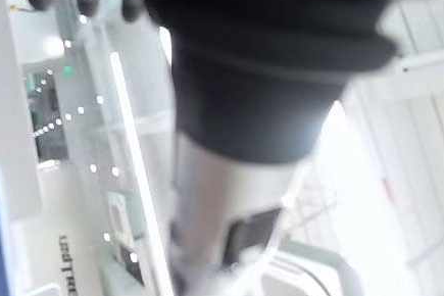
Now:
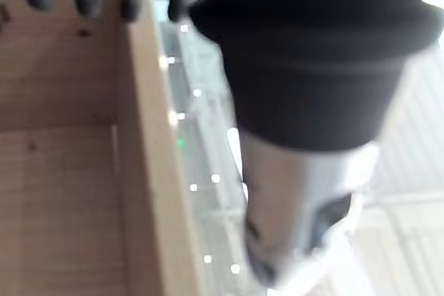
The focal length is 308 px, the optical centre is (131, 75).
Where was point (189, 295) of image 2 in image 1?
out of view
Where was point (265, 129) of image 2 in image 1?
on the gripper
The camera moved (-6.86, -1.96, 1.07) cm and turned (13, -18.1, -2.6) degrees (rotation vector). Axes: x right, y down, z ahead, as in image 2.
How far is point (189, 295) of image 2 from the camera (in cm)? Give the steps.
In image 1: out of view, so can't triangulate
Estimated depth ≈ 10.6 cm
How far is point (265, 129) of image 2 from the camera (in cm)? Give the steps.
In image 1: it moves with the camera, so can't triangulate
Estimated depth ≈ 7.8 cm
